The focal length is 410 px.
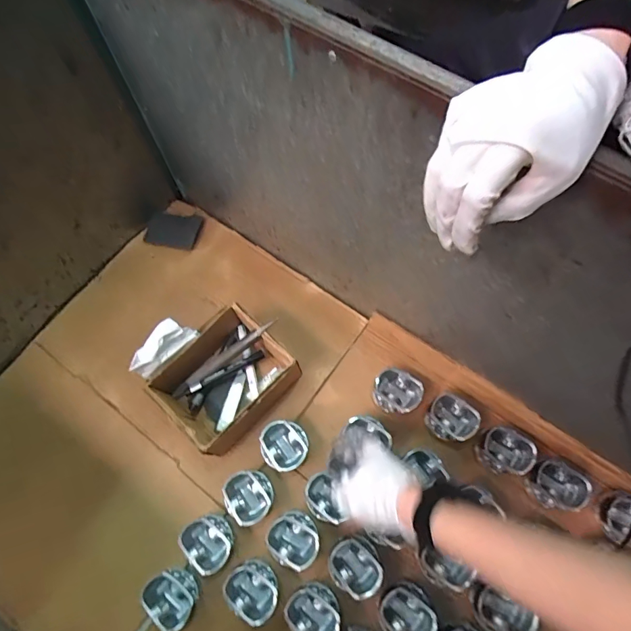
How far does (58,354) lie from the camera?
28.41 inches

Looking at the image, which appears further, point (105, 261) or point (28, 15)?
point (105, 261)

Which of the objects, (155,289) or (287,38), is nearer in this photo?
(287,38)

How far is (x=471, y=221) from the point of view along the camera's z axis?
296 millimetres

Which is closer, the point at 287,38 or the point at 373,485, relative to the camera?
the point at 287,38

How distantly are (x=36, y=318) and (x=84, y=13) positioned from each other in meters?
0.47

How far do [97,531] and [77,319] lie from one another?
1.175 ft

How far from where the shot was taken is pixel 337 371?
2.379 feet

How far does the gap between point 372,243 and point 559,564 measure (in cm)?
39.6

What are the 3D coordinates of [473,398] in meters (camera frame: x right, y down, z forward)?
(0.266, 0.139, 0.686)

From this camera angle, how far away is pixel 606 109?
282 mm

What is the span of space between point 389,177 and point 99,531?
0.66 m

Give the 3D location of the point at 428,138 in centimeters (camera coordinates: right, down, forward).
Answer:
(9.9, -15.4, 37.3)

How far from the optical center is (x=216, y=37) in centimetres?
43.3

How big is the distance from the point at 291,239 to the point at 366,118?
319 mm

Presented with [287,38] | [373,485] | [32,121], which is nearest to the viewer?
[287,38]

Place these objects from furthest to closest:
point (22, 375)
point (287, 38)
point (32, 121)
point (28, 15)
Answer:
point (22, 375)
point (32, 121)
point (28, 15)
point (287, 38)

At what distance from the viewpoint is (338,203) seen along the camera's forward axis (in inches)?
20.85

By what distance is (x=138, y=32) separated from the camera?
0.52 metres

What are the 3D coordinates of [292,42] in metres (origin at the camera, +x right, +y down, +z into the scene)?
(-0.020, -0.243, 0.387)

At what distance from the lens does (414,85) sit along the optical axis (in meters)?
0.34

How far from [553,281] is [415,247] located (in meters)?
0.15

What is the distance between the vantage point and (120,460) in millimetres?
661
